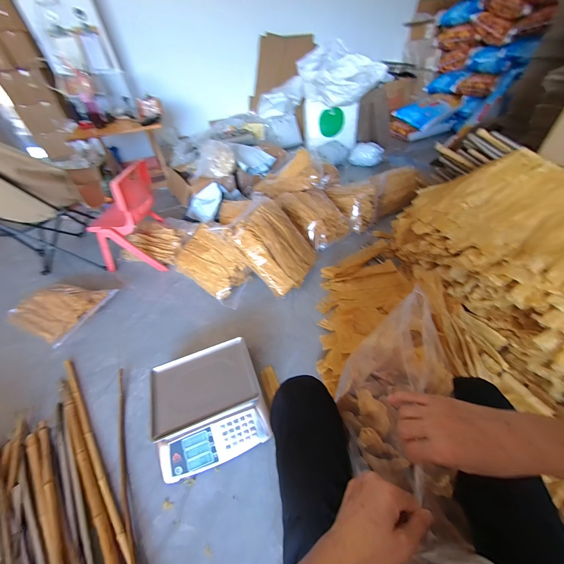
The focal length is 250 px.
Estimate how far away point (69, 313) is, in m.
1.13
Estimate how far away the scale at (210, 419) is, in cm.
81.8
